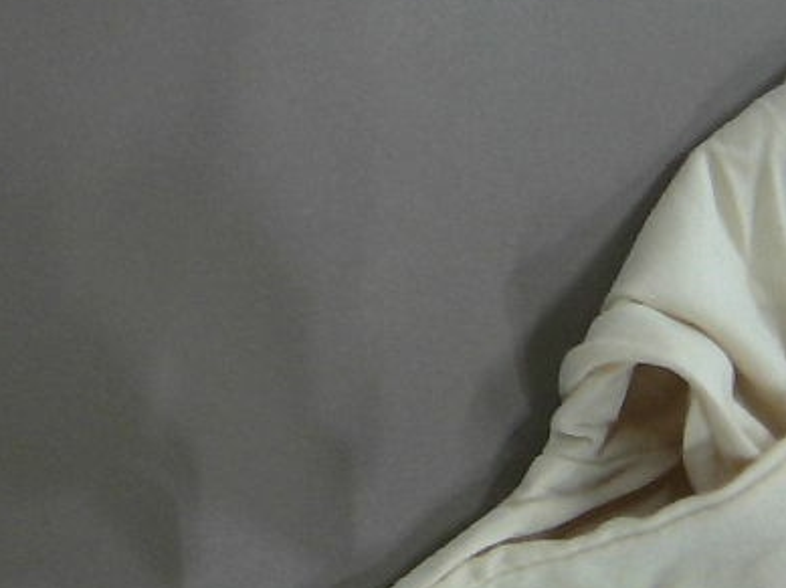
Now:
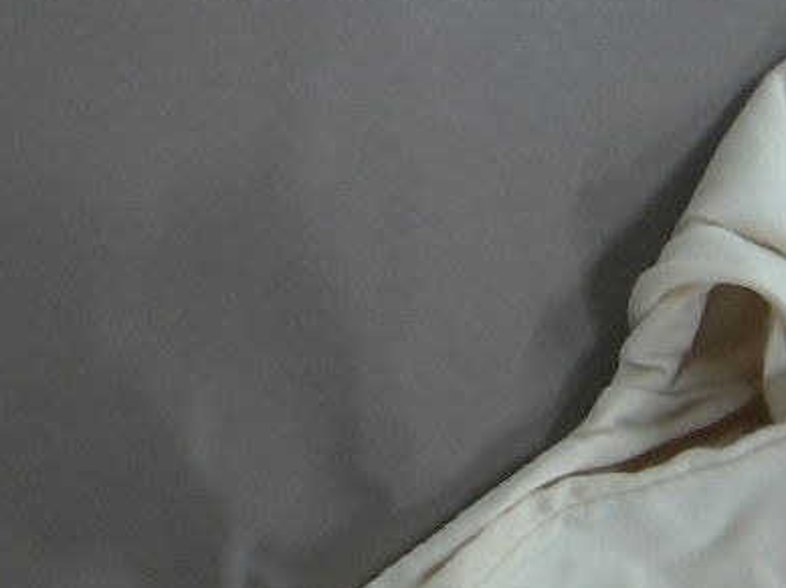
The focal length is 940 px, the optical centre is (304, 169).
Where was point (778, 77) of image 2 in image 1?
[702, 156]
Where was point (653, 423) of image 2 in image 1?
[581, 491]
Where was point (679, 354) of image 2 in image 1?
[606, 425]
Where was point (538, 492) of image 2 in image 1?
[472, 559]
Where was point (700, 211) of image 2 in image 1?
[625, 289]
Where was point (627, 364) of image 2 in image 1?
[557, 435]
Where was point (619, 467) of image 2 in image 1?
[548, 535]
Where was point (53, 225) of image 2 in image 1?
[3, 315]
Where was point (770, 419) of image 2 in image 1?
[690, 489]
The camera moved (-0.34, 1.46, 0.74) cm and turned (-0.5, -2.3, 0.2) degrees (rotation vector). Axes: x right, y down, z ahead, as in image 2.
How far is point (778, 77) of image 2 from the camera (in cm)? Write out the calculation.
Same point in image 1: (702, 156)
Lens distortion: small
With the camera's turn undone = (702, 156) rotated by (0.5, 2.3, -0.2) degrees = (747, 146)
Shift in y = 146 - 77 = 69 px
Pixels from centre = 146 - 169 = -23 px
Depth = (focal length * move down - pixels from centre * move ahead) / shift = (940 * 1.46 - (-23) * 0.74) / 69 = (1372.4 - (-17.02)) / 69 = 1389.42 / 69 = 20.1 cm
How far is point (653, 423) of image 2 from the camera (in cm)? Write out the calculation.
Same point in image 1: (581, 491)
Lens distortion: small
With the camera's turn undone = (581, 491) rotated by (0.5, 2.3, -0.2) degrees = (623, 485)
Shift in y = 485 - 423 = 62 px
Pixels from centre = 485 - 169 = 316 px
Depth = (focal length * move down - pixels from centre * move ahead) / shift = (940 * 1.46 - 316 * 0.74) / 62 = (1372.4 - 233.84) / 62 = 1138.56 / 62 = 18.4 cm
